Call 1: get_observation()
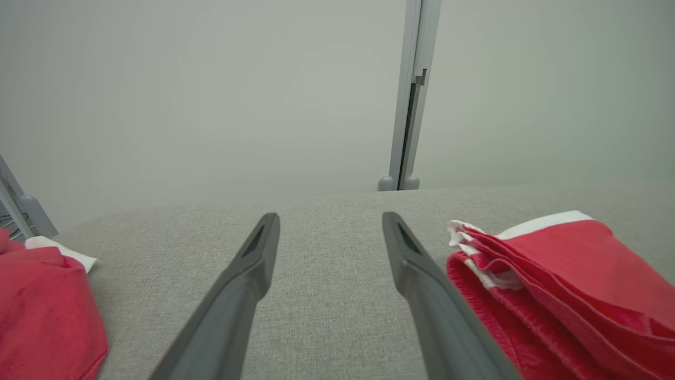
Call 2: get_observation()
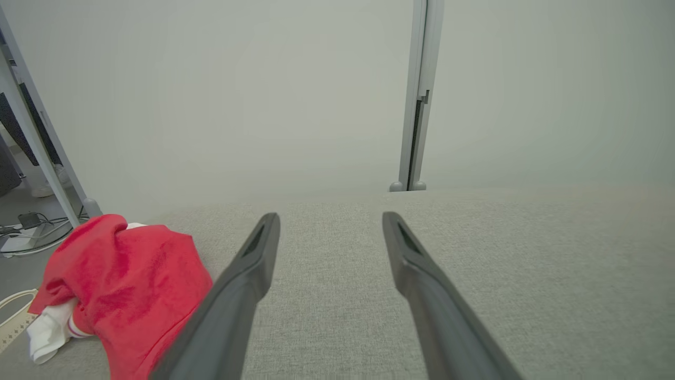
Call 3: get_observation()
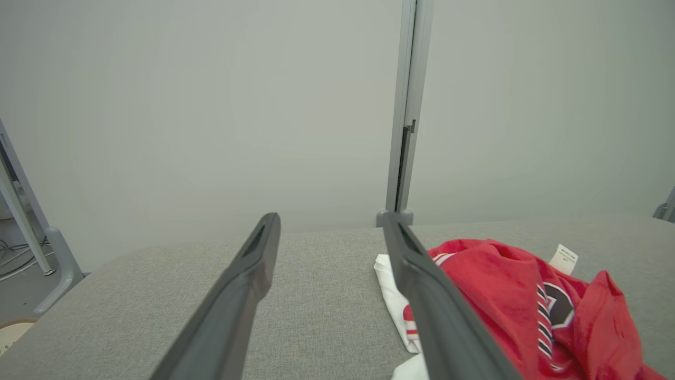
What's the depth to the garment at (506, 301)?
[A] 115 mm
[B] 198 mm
[B]

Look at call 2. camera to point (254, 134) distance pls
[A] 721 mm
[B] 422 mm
[A]

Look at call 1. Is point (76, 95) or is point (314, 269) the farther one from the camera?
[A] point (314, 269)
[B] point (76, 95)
[B]

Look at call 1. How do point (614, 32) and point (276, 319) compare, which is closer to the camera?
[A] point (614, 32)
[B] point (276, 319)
[B]

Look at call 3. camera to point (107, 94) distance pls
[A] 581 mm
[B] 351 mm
[A]

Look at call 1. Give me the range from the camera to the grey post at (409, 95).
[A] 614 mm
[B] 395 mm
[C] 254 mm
[A]

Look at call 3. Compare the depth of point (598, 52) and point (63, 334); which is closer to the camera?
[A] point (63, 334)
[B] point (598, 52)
[A]

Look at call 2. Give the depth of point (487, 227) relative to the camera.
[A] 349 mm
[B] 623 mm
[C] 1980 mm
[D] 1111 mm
[A]

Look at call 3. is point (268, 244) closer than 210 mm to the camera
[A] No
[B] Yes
[B]

